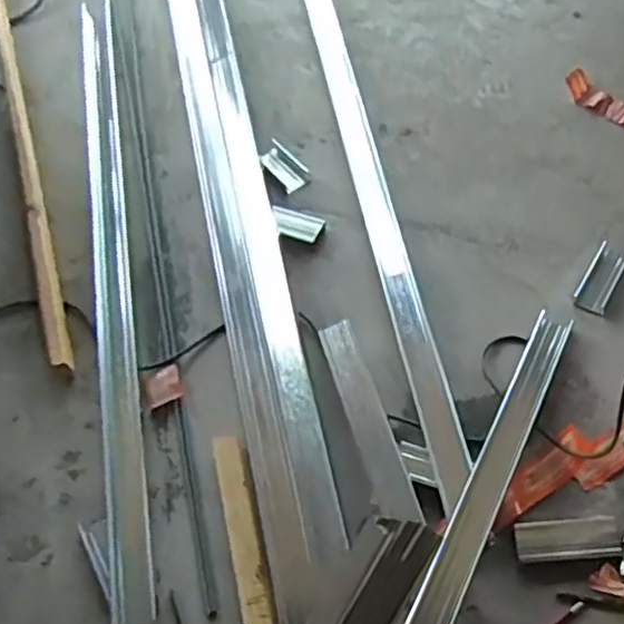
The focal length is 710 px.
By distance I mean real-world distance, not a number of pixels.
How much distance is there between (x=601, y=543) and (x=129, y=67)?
3.786ft

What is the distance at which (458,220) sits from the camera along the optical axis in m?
1.11

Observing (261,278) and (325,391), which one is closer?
(325,391)

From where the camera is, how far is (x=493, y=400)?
0.92 metres

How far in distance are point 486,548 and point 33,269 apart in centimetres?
77.9

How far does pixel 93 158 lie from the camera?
4.306ft

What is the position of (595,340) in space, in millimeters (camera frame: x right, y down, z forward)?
(401, 39, 952)

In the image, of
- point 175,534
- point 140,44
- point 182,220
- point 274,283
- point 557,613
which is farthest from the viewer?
point 140,44

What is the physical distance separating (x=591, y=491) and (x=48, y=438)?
713 millimetres

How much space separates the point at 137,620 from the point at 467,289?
60.7 cm

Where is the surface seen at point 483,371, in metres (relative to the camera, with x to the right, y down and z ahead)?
(0.235, 0.082, 0.942)

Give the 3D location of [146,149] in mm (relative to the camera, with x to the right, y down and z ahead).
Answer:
(-256, -257, 1315)

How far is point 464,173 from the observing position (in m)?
1.17

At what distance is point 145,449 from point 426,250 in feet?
1.58

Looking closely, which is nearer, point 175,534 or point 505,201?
point 175,534

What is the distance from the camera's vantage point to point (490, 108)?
4.040 ft

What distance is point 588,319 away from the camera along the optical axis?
97.7cm

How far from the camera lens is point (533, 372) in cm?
93.4

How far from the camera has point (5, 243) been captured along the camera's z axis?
1204mm

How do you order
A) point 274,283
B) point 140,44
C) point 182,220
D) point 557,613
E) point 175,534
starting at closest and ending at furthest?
point 557,613, point 175,534, point 274,283, point 182,220, point 140,44

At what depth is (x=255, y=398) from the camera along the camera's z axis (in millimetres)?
974

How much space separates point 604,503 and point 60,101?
114.3 centimetres

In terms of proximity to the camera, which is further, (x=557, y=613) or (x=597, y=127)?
(x=597, y=127)
